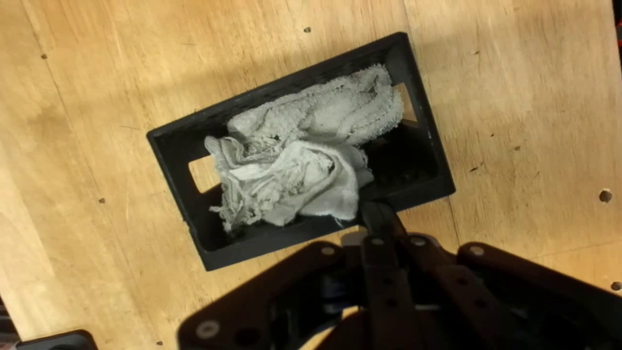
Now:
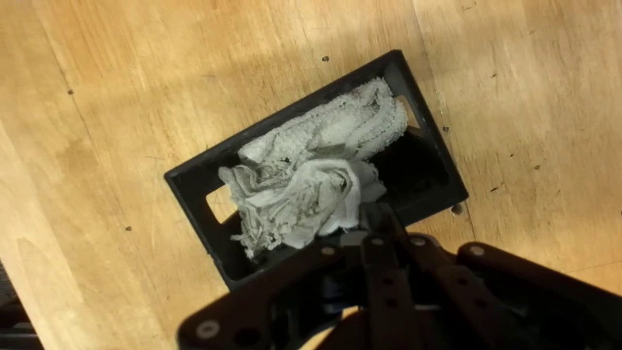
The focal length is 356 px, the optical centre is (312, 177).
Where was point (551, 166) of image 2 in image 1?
[531, 148]
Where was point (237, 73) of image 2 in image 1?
[217, 42]
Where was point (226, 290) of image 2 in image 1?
[201, 266]
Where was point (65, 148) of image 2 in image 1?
[38, 115]
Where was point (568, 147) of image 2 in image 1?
[549, 128]
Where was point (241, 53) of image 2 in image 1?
[221, 21]
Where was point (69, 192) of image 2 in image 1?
[41, 161]
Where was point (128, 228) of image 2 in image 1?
[101, 200]
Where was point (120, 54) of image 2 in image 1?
[96, 18]
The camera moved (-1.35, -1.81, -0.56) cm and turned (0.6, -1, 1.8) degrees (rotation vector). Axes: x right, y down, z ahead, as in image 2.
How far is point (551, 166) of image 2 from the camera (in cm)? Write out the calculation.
Same point in image 1: (531, 148)
Lens distortion: small
Without the rotation = (531, 148) rotated by (-0.6, 1, -1.8) degrees = (538, 144)
Shift in y = 144 - 166 = -22 px
Pixels from centre = 144 - 177 = -33 px
Depth = (focal length * move down - pixels from centre * move ahead) / shift = (356 * (-1.81) - (-33) * (-0.56)) / (-22) = (-644.36 - 18.48) / (-22) = -662.84 / (-22) = 30.1 cm
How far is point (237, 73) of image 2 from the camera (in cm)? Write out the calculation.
Same point in image 1: (217, 42)
Lens distortion: small
Without the rotation = (217, 42) rotated by (-0.6, 1, -1.8) degrees = (220, 50)
Shift in y = 50 - 73 = -23 px
Pixels from centre = 50 - 177 = -127 px
Depth = (focal length * move down - pixels from centre * move ahead) / shift = (356 * (-1.81) - (-127) * (-0.56)) / (-23) = (-644.36 - 71.12) / (-23) = -715.48 / (-23) = 31.1 cm
